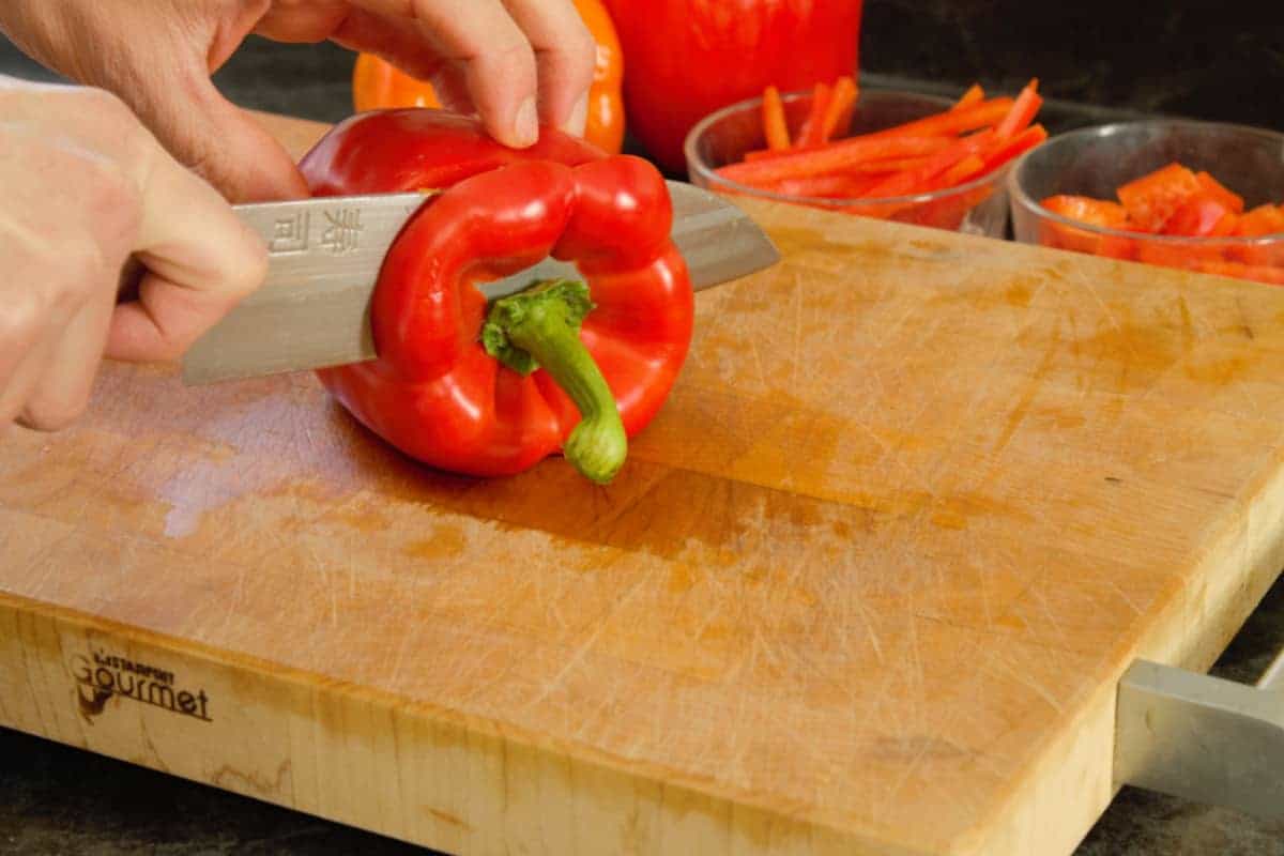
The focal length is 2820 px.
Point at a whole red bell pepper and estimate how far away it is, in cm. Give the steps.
Pixel: (532, 333)
Endpoints: (381, 113), (621, 463)
Size in pixels = sqrt((621 - 381)**2 + (463 - 113)**2) = 424 px
Real size ~ 11.4 cm
Depth = focal length * real size / size in pixels = 2820 * 11.4 / 424 = 75.8 cm
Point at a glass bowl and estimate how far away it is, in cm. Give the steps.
Pixel: (865, 118)
Endpoints: (692, 128), (1006, 195)
Size in pixels = sqrt((1006 - 692)**2 + (195 - 128)**2) = 321 px
Real size ~ 11.1 cm
Depth = focal length * real size / size in pixels = 2820 * 11.1 / 321 = 97.5 cm
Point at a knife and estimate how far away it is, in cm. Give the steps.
Pixel: (352, 263)
Endpoints: (187, 351), (752, 223)
Size in pixels = sqrt((752 - 187)**2 + (351 - 223)**2) = 579 px
Real size ~ 15.3 cm
Depth = focal length * real size / size in pixels = 2820 * 15.3 / 579 = 74.5 cm
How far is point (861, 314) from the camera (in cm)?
83.3
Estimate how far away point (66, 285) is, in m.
0.615
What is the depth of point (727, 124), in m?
0.988
